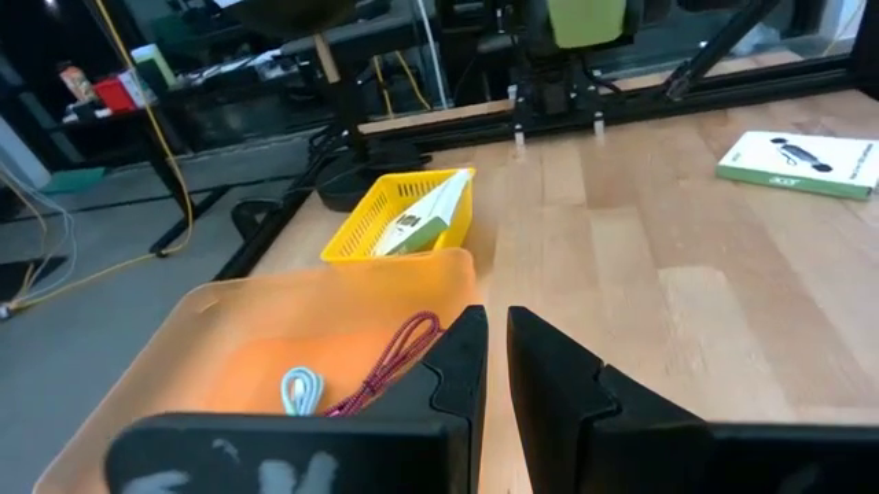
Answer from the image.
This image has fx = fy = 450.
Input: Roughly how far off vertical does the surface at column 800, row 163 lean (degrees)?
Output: 88°.
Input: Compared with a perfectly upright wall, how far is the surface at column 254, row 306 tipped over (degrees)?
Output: 11°.
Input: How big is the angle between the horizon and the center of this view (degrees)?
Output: 34°.
